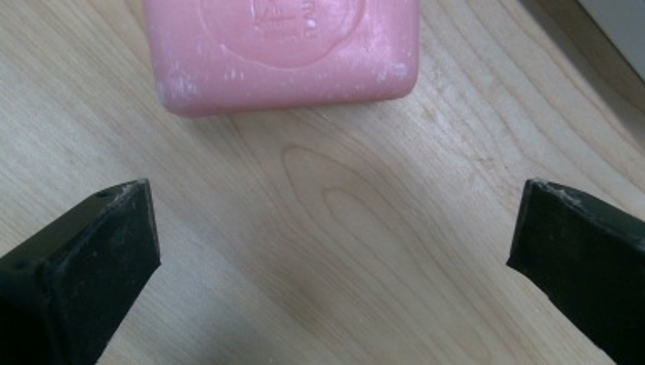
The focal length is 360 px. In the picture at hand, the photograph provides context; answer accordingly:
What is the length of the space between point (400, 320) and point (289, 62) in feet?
0.365

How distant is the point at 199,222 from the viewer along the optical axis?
136 millimetres

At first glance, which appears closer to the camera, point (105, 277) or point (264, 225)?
point (105, 277)

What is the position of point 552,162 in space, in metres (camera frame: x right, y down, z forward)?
(0.088, -0.008, 0.140)

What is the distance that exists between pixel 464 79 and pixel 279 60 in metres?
0.073

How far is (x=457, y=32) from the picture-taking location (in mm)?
128

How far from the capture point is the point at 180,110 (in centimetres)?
10.3

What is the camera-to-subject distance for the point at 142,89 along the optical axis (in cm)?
12.6

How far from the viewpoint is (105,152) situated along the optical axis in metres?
0.129

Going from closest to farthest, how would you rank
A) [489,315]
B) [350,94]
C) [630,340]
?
[630,340], [350,94], [489,315]

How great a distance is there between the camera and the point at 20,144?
0.417 feet

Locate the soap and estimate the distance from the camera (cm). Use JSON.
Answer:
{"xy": [284, 37], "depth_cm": 9.2}

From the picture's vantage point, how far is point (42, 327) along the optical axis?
0.174ft

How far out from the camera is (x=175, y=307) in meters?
0.142

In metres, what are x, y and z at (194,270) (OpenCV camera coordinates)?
(-0.050, 0.034, 0.140)

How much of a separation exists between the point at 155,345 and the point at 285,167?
9.1 centimetres

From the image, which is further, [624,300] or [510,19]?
[510,19]

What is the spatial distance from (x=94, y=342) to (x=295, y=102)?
7.3 centimetres
